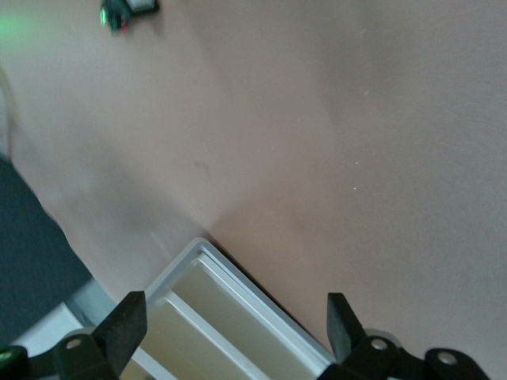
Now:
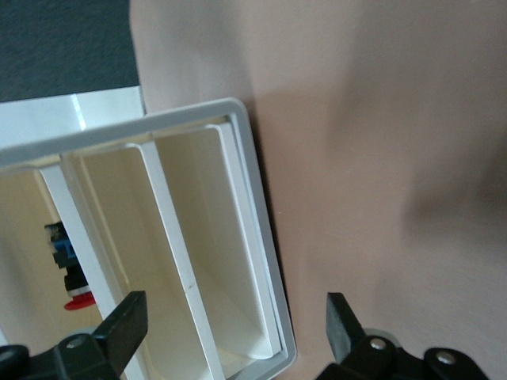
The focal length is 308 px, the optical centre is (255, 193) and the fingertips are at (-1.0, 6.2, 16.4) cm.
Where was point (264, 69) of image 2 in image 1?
[204, 212]
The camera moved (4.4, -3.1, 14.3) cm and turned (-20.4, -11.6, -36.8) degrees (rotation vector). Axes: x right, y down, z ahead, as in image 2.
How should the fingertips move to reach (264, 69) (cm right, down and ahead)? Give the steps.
In image 1: (204, 212)
Lens distortion: small
With the camera's turn undone = (204, 212) rotated by (20.4, 11.6, 36.8) degrees = (296, 91)
Parallax in x = 296 − 264 = 32 px
Pixels from centre = 296 − 255 = 41 px
Depth = (focal length × move right − pixels from centre × move ahead) / parallax = (308 × 4.4 − 41 × 14.3) / 32 = (1355.2 − 586.3) / 32 = 768.9 / 32 = 24.0 cm
Right of the camera = (x − centre x) × depth / focal length = (264 − 255) × 24.0 / 308 = 0.7 cm
Down from the camera = (y − centre y) × depth / focal length = (69 − 193) × 24.0 / 308 = -9.7 cm
From the fingertips = (right, down, depth) − fingertips = (0.7, -9.7, 24.0) − (-1.0, 6.2, 16.4) = (1.7, -15.9, 7.6) cm
Between the fingers? no
